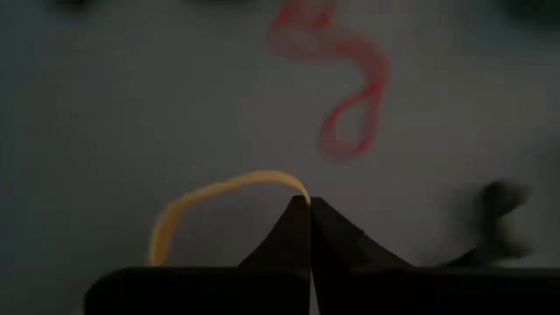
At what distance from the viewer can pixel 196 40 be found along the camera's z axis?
0.167 m

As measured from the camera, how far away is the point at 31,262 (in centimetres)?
11.8

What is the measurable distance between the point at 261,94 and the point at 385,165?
9.2 centimetres

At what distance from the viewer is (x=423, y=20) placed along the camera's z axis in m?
0.234

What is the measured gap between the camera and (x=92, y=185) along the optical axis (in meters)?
0.132

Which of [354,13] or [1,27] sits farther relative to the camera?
[354,13]

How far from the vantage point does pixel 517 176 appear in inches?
8.70

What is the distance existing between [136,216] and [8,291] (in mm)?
53

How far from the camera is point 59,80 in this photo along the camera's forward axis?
13.9 centimetres

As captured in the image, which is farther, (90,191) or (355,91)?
(355,91)

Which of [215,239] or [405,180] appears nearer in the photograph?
[215,239]

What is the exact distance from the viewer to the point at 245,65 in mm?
173

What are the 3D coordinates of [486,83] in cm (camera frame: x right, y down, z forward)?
(17.2, -6.4, 23.8)

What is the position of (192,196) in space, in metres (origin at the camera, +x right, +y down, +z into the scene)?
(-0.046, 0.019, 0.144)

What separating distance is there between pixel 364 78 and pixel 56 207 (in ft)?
0.627

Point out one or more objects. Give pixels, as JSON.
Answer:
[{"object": "tan rubber band", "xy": [219, 189]}]

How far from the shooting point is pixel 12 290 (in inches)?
4.50

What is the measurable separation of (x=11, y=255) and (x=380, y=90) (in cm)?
21.8
